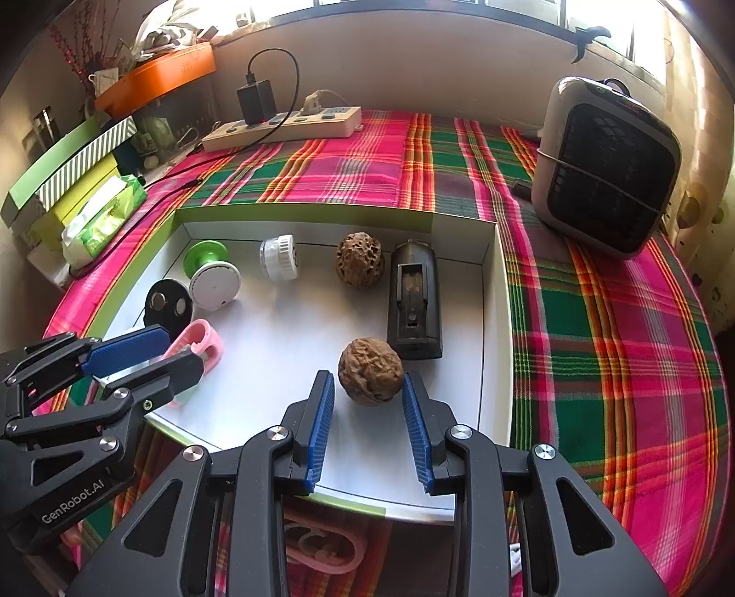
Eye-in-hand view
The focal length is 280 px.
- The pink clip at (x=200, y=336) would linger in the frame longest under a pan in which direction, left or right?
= left
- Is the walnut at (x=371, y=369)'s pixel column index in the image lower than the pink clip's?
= no
